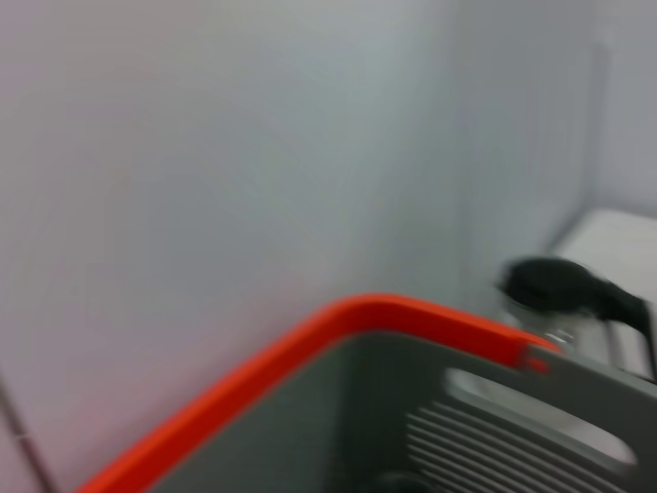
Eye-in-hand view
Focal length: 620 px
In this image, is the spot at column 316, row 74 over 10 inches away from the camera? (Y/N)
Y
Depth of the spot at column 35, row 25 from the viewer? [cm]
Somewhere near 24.8 centimeters.
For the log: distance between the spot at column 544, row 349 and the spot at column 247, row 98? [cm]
roughly 21.6 centimeters
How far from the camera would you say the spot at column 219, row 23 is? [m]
Roughly 0.311 meters.
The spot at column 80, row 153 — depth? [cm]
Approximately 27.6 centimeters.
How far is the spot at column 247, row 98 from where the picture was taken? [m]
Roughly 0.337 meters.
